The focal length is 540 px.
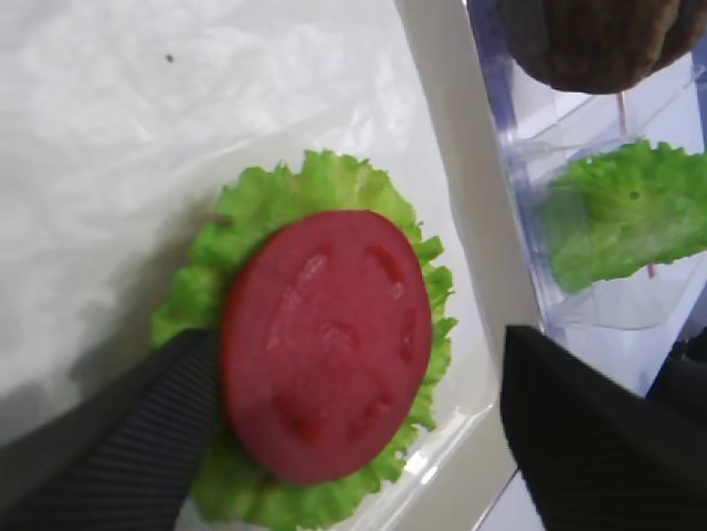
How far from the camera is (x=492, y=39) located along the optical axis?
0.273m

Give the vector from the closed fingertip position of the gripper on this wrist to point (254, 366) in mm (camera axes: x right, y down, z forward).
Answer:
(-27, 5, 20)

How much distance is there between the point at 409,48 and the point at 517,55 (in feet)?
0.235

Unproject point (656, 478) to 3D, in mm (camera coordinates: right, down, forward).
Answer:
(35, 28, 64)

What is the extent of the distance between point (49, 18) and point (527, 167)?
0.760 ft

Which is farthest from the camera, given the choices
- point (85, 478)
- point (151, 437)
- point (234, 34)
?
point (234, 34)

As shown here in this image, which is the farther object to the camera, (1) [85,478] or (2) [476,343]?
(2) [476,343]

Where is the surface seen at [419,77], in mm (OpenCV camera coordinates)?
(28, -69, 231)

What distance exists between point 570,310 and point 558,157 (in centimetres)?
9.4

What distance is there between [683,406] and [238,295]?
431 millimetres

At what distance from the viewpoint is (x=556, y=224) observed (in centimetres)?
29.3

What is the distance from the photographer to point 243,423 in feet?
0.455

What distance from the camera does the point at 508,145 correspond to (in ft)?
0.949

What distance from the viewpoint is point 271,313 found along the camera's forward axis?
14.4 cm

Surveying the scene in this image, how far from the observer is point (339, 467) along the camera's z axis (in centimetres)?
16.2

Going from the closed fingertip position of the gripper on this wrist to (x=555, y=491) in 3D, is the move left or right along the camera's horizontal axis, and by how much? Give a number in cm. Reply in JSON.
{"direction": "right", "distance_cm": 3.4}

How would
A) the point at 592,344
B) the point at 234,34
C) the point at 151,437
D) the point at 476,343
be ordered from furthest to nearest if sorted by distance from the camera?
the point at 592,344 > the point at 476,343 > the point at 234,34 > the point at 151,437

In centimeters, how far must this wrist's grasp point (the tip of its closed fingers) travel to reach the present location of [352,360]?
4.6

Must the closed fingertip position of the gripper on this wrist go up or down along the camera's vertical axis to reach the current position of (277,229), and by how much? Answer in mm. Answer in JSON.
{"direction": "up", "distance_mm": 31}

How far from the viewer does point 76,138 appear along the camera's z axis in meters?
0.140

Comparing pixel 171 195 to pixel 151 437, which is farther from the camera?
pixel 171 195

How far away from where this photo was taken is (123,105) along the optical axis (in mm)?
148

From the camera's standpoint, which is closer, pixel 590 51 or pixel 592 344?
pixel 590 51

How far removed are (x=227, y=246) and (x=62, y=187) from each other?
4.3cm

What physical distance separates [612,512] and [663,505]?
0.047 ft

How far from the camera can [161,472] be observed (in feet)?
0.305

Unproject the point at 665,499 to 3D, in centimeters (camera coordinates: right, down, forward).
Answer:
(3.5, 2.9, 6.2)
